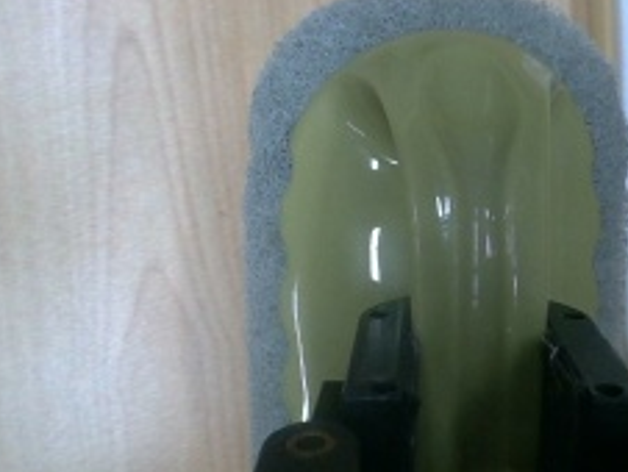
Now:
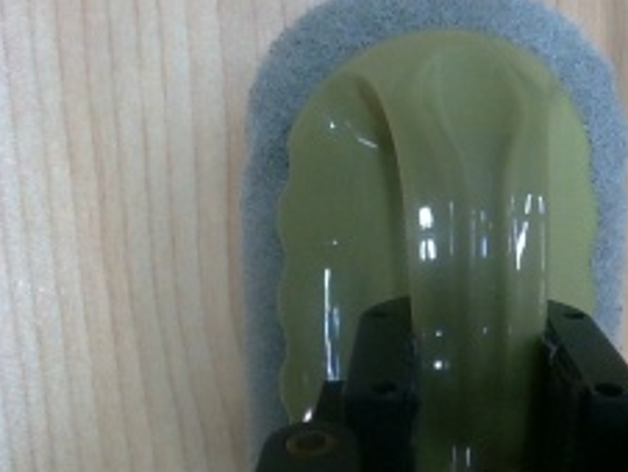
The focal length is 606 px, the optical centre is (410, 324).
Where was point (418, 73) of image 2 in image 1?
moved
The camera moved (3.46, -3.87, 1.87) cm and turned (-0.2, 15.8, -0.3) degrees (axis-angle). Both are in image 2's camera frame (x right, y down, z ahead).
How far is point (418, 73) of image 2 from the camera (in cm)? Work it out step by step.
Same point in image 1: it moved, so can't triangulate
Depth by eye ≈ 8.8 cm
